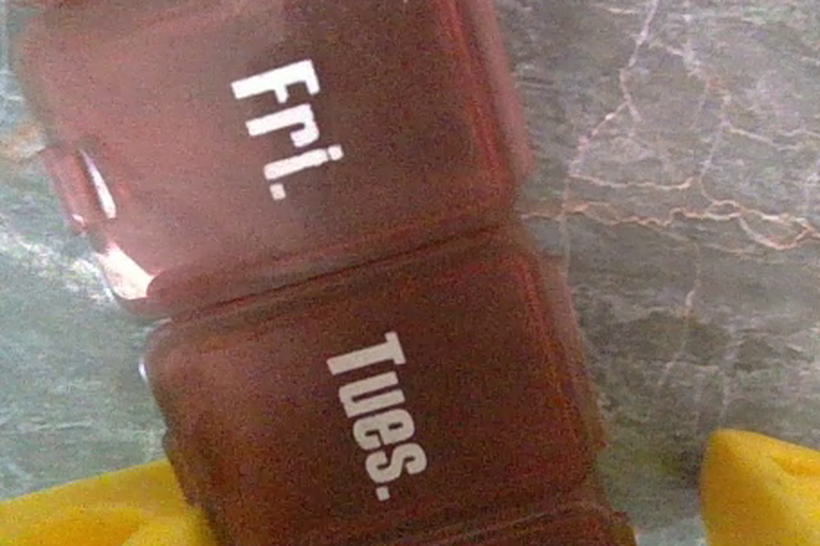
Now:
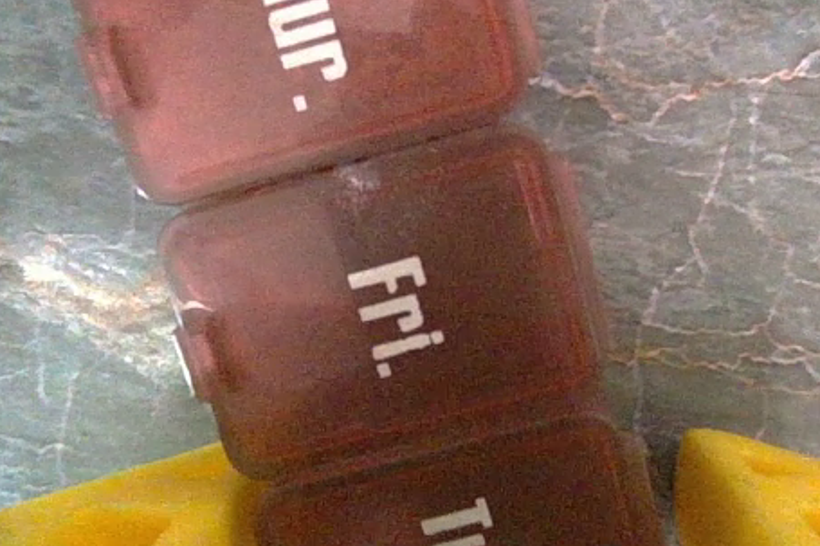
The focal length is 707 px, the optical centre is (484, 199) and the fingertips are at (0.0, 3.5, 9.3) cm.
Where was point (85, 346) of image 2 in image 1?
out of view
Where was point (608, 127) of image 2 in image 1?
out of view
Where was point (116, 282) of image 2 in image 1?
out of view
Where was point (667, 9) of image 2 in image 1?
out of view
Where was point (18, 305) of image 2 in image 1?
out of view
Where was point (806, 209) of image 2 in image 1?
[745, 52]
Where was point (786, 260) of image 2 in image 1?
[722, 108]
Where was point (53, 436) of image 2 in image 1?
out of view
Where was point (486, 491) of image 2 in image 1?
[397, 325]
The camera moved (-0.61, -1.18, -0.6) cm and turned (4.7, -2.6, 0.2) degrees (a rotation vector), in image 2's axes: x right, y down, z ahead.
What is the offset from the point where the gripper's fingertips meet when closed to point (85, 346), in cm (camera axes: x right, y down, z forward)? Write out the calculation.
In image 1: out of view, so can't triangulate
Estimated depth ~ 9.0 cm
Right of the camera = (x - centre x) * depth / focal length = (85 - 484) * 9.0 / 707 = -5.1 cm
Down from the camera = (y - centre y) * depth / focal length = (346 - 199) * 9.0 / 707 = 1.9 cm
Offset = (right, down, depth) - fingertips = (-5.1, 1.9, 9.0) - (0.0, 3.5, 9.3) = (-5.1, -1.6, -0.3) cm
If I closed now, would that point be between the fingertips? no
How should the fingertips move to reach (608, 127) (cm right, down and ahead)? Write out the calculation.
In image 1: out of view, so can't triangulate
Estimated depth ~ 8.7 cm
Right of the camera = (x - centre x) * depth / focal length = (608 - 484) * 8.7 / 707 = 1.5 cm
Down from the camera = (y - centre y) * depth / focal length = (127 - 199) * 8.7 / 707 = -0.9 cm
Offset = (right, down, depth) - fingertips = (1.5, -0.9, 8.7) - (0.0, 3.5, 9.3) = (1.5, -4.4, -0.6) cm
If I closed now, would that point be between the fingertips? no
